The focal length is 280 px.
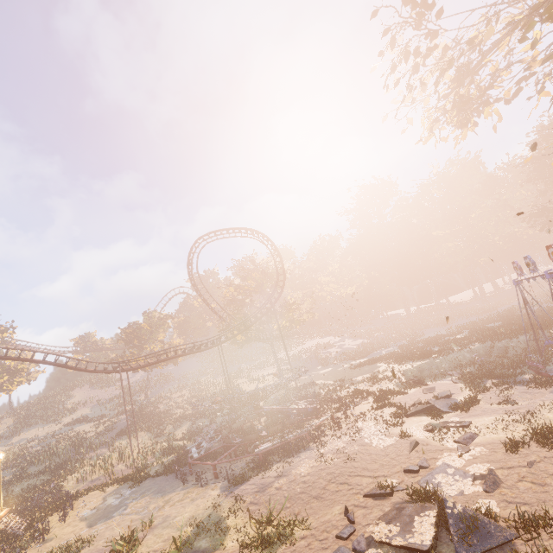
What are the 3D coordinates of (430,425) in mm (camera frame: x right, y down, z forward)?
(8324, 8044, 14922)

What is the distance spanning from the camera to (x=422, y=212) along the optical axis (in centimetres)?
6919

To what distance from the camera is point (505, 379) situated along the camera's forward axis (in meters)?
18.7

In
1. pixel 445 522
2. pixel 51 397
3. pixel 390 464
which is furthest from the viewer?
pixel 51 397

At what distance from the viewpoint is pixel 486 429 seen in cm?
1335

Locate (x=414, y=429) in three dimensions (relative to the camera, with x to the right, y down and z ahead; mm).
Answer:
(7769, 8645, 15586)

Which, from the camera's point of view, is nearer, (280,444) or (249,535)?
(249,535)

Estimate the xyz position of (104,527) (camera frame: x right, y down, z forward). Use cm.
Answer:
(-927, 1357, 1495)

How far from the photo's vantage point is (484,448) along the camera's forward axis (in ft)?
38.9

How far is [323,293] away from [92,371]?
54483 millimetres

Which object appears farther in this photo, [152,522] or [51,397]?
[51,397]

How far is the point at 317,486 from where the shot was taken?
1248 centimetres

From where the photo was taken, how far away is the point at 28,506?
21844 mm

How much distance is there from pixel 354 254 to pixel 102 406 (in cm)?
6723

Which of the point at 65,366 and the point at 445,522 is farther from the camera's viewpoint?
the point at 65,366

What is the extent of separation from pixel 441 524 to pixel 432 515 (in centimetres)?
29

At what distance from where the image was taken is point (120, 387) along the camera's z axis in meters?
59.8

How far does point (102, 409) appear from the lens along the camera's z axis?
49625 mm

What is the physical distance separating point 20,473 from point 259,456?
3189 centimetres

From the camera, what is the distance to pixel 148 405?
45.5 metres

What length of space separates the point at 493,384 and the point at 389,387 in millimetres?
8276

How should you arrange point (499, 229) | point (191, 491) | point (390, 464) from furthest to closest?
1. point (499, 229)
2. point (191, 491)
3. point (390, 464)

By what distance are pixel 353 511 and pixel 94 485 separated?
80.1ft
